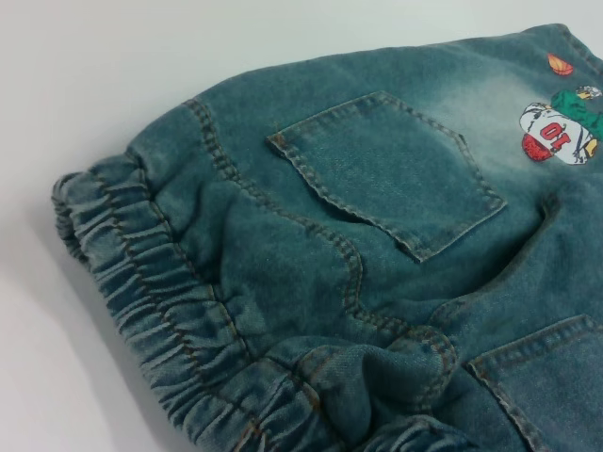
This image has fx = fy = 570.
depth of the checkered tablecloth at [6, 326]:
no checkered tablecloth visible
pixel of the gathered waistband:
[141, 273]
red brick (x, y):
no red brick in view
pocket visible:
yep
